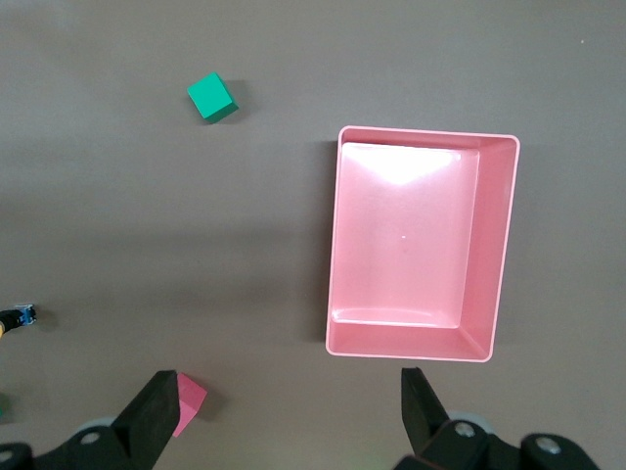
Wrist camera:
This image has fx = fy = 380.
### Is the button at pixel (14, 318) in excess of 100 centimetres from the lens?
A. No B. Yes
A

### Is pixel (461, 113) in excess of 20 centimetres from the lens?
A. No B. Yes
B

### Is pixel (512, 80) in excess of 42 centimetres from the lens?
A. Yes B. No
A

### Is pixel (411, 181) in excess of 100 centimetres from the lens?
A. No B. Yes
A

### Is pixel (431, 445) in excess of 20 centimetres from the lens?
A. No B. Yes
A

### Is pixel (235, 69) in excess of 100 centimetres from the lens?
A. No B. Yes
A

